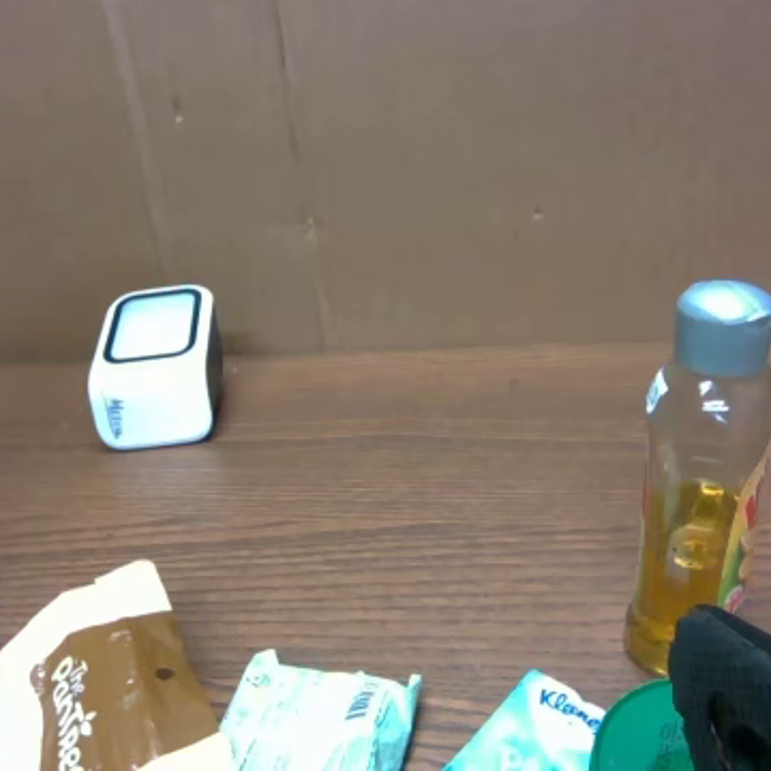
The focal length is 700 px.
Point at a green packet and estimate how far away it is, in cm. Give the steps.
Location: (311, 718)
Edge pixels: (229, 704), (410, 736)
Apparent size = √((410 - 229)² + (736 - 704)²) = 184 px
Physical size ≈ 7.4 cm
Depth = focal length × physical size / apparent size = 700 × 7.4 / 184 = 28.2 cm
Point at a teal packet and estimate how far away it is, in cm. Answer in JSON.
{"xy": [534, 737], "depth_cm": 24.5}
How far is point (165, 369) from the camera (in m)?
0.51
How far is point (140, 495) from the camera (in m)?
0.47
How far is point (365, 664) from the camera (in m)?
0.32
